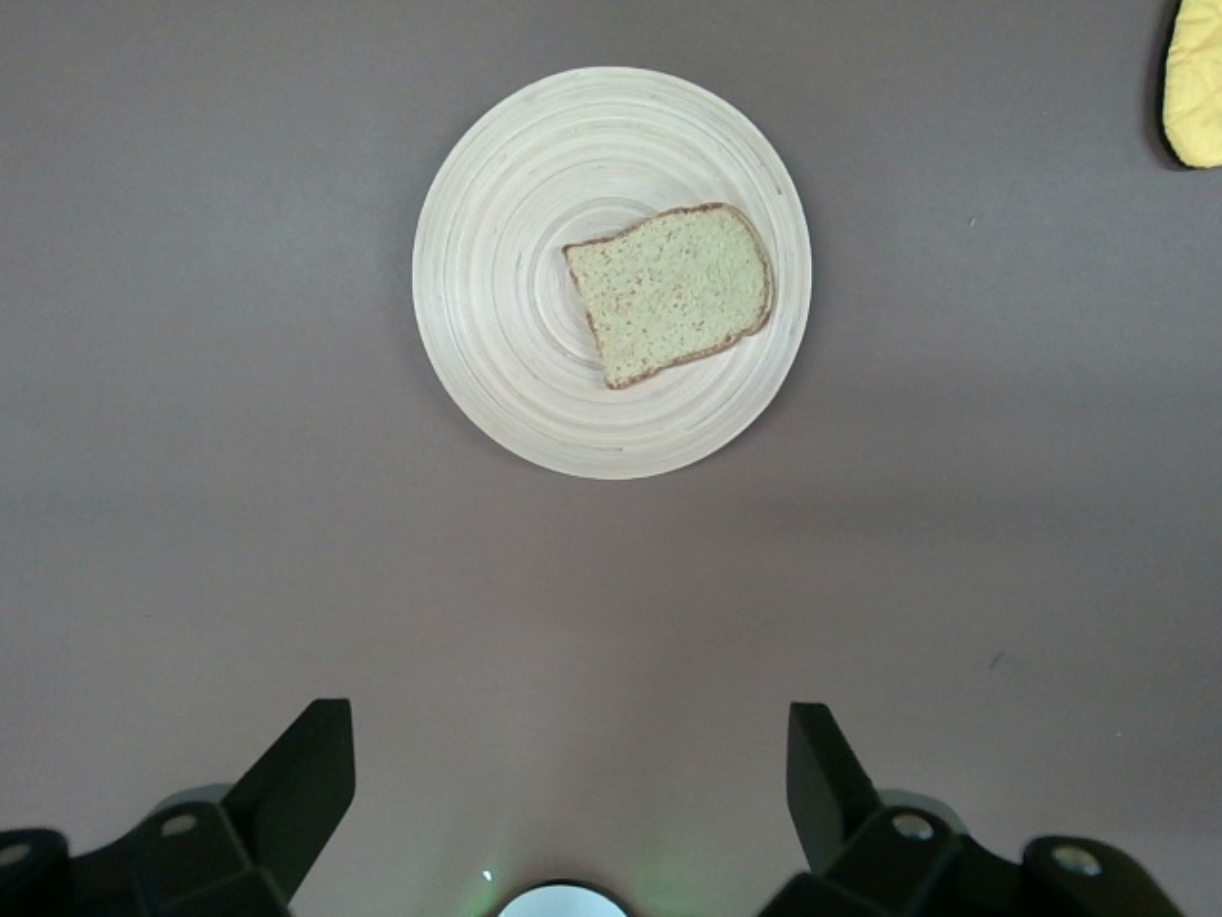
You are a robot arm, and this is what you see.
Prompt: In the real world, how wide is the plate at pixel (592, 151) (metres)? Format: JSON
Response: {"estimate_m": 0.308}

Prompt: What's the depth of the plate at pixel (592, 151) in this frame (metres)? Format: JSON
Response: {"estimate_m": 0.560}

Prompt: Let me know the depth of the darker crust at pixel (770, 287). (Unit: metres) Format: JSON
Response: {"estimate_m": 0.563}

